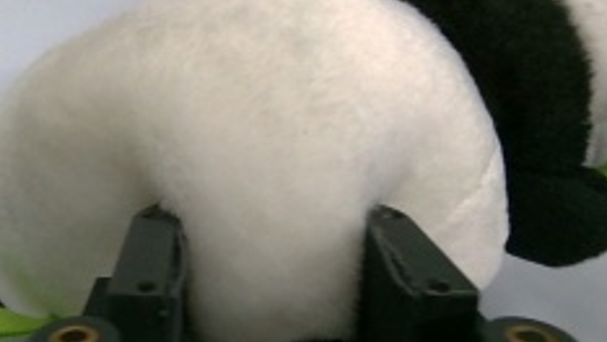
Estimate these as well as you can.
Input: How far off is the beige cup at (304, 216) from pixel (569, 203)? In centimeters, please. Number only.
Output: beige cup not visible
